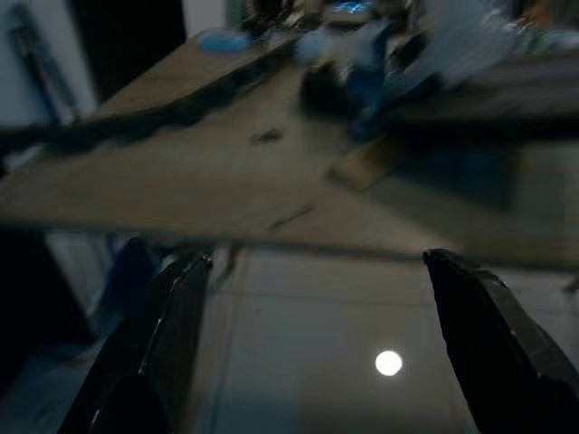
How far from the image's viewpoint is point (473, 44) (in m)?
0.32

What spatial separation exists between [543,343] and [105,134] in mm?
398

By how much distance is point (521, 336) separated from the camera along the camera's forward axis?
6.9 cm

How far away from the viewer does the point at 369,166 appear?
32.2 centimetres

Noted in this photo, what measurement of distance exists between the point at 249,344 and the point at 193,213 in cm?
76.6

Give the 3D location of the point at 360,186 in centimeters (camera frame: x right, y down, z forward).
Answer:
(5.4, -2.5, 30.4)

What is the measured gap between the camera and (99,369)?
0.07 meters

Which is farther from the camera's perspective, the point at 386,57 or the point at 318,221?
the point at 386,57

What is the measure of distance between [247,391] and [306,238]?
2.438 feet

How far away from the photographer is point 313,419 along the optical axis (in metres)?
0.83

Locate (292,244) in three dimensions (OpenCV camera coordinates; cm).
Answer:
(-0.1, 1.8, 25.2)

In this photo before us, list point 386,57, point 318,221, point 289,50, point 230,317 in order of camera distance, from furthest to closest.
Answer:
point 230,317 → point 289,50 → point 386,57 → point 318,221

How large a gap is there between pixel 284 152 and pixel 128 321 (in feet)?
0.94

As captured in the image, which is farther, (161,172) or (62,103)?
(62,103)

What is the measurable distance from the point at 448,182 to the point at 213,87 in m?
0.29

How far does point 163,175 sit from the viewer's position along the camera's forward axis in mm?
320

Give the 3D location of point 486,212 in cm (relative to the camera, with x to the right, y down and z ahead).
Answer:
(14.4, -0.4, 27.9)

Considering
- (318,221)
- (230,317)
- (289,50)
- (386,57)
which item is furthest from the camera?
(230,317)

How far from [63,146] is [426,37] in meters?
0.36

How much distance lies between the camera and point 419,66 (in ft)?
1.13

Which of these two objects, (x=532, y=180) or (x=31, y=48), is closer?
(x=532, y=180)

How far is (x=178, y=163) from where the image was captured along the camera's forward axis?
337 mm

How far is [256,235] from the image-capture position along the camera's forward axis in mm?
256
